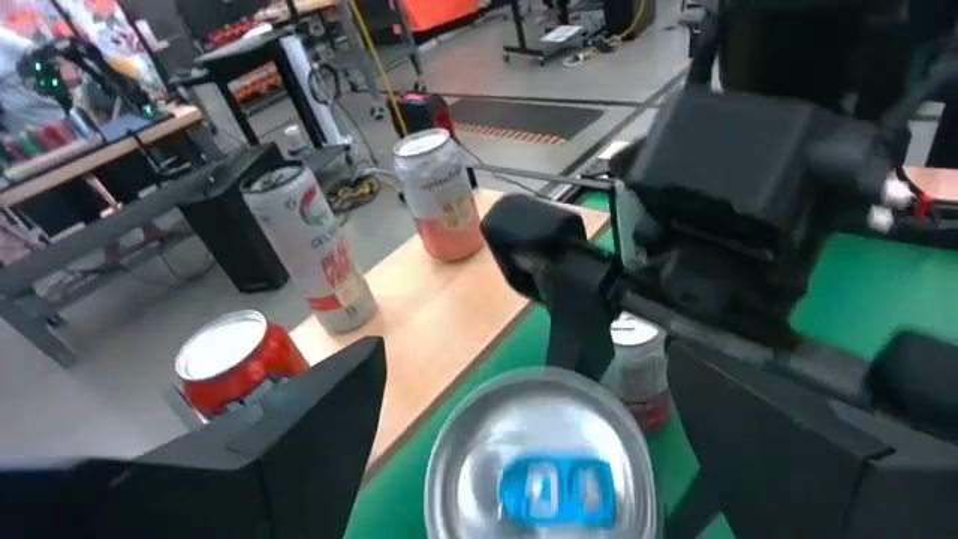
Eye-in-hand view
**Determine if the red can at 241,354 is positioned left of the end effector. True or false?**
True.

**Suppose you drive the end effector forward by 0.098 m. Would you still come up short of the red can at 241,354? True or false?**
True.

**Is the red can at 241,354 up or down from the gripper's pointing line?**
Down.

